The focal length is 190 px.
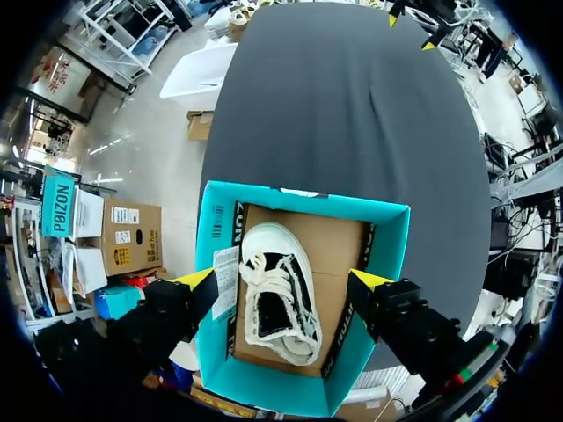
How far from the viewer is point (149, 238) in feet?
3.734

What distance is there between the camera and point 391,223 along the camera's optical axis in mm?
203

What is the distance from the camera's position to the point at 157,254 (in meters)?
1.210

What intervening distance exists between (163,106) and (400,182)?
2071 millimetres

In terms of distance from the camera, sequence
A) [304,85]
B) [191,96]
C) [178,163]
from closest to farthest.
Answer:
[304,85], [191,96], [178,163]

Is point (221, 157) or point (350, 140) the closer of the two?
point (350, 140)

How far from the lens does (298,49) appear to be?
35.8cm

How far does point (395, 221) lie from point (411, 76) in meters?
0.416

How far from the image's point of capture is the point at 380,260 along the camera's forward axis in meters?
0.209

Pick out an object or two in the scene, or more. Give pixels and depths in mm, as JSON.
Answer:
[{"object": "open teal shoebox", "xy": [389, 236], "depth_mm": 200}, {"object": "white slip", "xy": [226, 273], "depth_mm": 261}]

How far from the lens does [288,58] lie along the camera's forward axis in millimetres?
360

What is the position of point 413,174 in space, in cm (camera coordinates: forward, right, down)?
(28.9, 24.8, -6.2)

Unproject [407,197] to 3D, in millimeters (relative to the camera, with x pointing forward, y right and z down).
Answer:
(289, 230, -18)

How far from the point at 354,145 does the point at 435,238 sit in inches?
9.76

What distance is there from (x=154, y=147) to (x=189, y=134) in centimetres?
84.5

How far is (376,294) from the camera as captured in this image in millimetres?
70

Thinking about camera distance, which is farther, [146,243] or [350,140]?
[146,243]

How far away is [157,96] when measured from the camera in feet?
4.791
